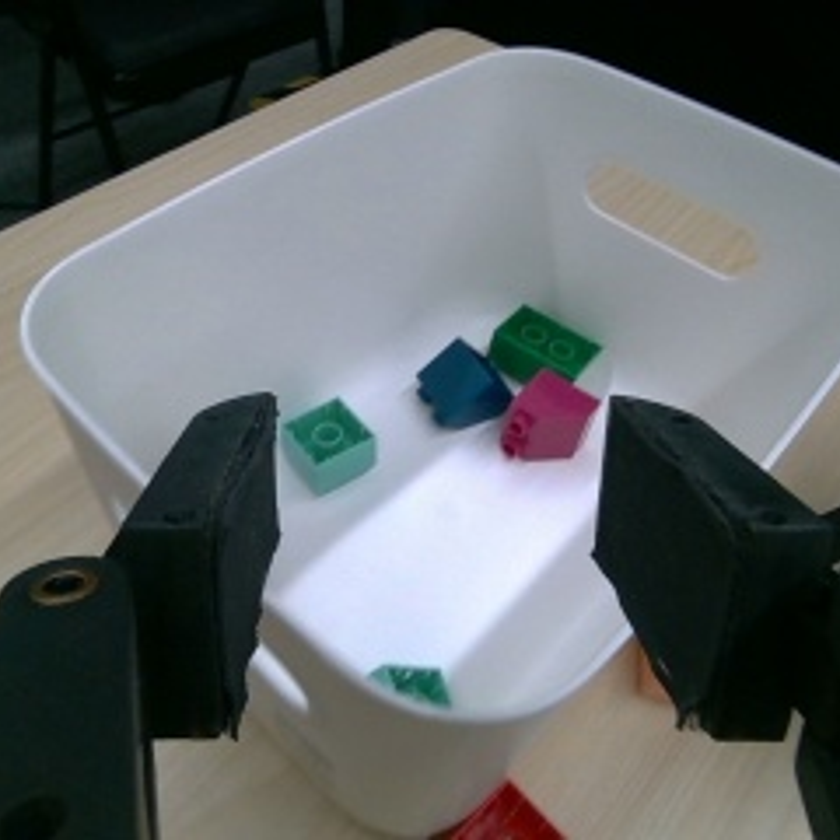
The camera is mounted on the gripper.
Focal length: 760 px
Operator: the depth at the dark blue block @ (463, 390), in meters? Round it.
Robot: I'd estimate 0.36 meters.
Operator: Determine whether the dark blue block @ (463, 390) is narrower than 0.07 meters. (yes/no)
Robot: Yes.
